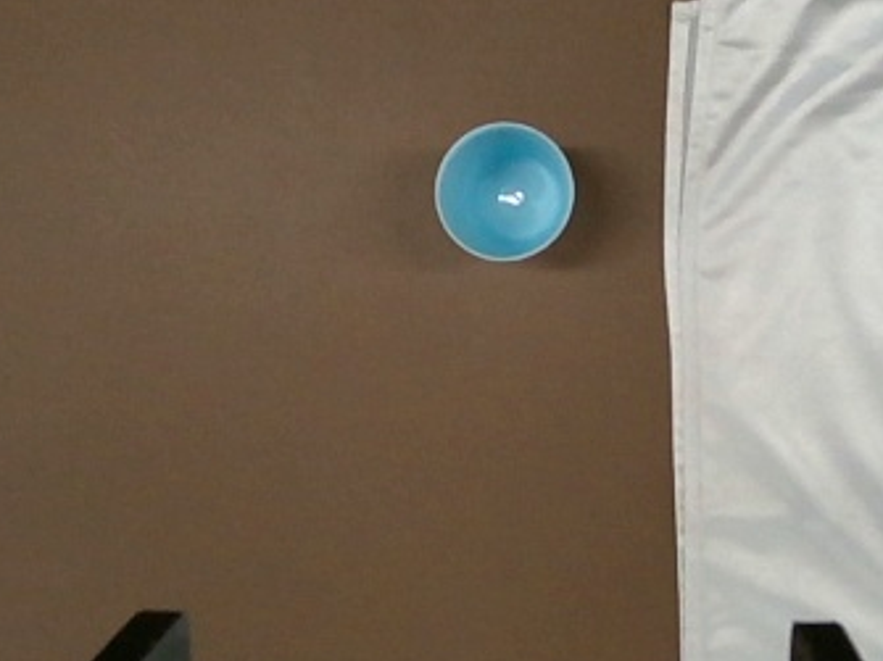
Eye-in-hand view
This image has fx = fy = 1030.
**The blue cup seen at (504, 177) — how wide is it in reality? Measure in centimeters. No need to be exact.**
About 8cm across.

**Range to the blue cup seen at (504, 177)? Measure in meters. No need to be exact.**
0.61m from the camera.

